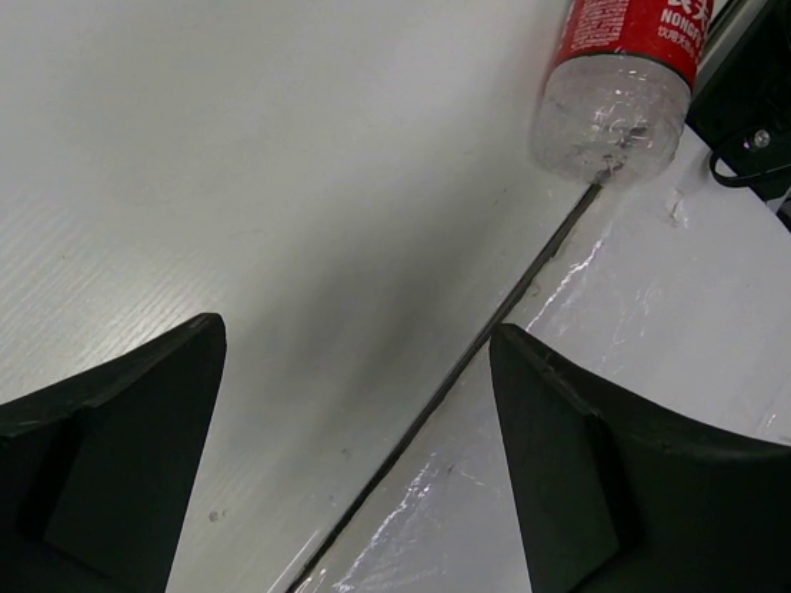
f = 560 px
Prompt: how far is the white-capped bottle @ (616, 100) away from the gripper tips
Report lengths in centimeters.
Response: about 16.6 cm

